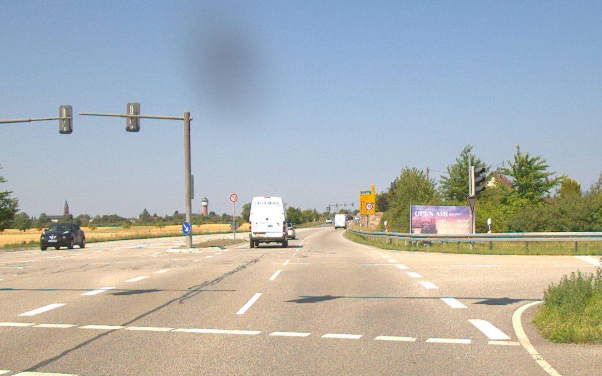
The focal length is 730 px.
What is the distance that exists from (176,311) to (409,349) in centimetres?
484

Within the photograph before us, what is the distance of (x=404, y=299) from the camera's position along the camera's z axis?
42.2 ft

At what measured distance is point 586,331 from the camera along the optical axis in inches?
334

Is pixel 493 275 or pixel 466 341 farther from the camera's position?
pixel 493 275

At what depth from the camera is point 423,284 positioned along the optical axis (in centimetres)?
1549

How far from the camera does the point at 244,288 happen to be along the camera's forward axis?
50.6 feet

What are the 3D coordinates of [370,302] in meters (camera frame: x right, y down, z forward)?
(1.19, 1.88, 12.49)

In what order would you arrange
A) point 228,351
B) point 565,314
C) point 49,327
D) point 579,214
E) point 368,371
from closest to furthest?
point 368,371 → point 228,351 → point 565,314 → point 49,327 → point 579,214

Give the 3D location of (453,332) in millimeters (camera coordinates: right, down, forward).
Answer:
(1950, 1770, 9227)

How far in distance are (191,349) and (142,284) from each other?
8.98m

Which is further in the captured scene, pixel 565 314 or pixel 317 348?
pixel 565 314

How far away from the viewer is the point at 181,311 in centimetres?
1179

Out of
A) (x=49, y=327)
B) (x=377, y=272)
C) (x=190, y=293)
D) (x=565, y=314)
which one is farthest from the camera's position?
(x=377, y=272)

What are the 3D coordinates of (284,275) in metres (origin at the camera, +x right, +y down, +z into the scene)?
(-0.40, 2.13, 18.65)

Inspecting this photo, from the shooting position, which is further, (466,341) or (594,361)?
(466,341)

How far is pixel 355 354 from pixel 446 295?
19.3 ft

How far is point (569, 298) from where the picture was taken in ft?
34.7

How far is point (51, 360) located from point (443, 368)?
4148 millimetres

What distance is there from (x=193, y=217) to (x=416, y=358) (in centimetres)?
2918

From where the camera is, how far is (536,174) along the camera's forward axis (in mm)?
46340

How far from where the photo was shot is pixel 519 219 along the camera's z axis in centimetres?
4427

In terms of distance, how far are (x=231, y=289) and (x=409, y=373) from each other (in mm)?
8762

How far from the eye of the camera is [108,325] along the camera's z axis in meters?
10.5
